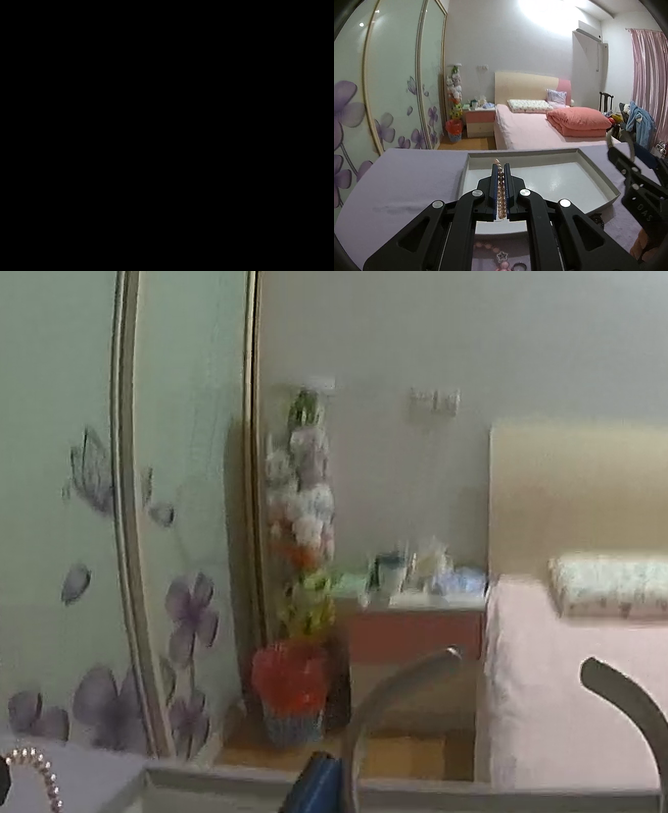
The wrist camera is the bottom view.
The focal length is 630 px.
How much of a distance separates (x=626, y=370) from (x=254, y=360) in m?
1.361

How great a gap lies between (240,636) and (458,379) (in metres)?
1.201

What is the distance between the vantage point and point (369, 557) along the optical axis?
2.308 metres

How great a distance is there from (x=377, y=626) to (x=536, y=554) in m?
0.613

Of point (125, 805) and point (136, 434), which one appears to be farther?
point (136, 434)

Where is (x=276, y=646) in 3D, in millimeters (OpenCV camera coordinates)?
(-203, 348, 2122)

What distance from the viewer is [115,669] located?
4.989 ft

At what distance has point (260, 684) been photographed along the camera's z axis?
202.3 centimetres

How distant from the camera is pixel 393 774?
5.811 ft

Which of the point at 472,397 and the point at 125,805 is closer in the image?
the point at 125,805

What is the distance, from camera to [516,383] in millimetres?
2109

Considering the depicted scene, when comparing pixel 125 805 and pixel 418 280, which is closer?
pixel 125 805

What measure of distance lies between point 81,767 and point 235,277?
2010mm

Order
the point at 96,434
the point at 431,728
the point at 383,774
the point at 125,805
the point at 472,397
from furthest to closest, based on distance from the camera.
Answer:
the point at 472,397 → the point at 431,728 → the point at 383,774 → the point at 96,434 → the point at 125,805

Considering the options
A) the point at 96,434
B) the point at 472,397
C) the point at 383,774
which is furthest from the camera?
the point at 472,397

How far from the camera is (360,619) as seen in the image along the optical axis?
1999 millimetres

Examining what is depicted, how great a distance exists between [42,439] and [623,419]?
183.0 cm

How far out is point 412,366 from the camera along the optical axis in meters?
2.193

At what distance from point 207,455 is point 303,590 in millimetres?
564

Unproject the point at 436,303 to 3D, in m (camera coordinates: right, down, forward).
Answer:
(0.328, -0.866, 2.145)

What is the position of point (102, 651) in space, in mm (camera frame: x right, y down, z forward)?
(-587, 248, 1468)

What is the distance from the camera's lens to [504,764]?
98.4 centimetres

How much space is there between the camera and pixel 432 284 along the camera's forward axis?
2139mm
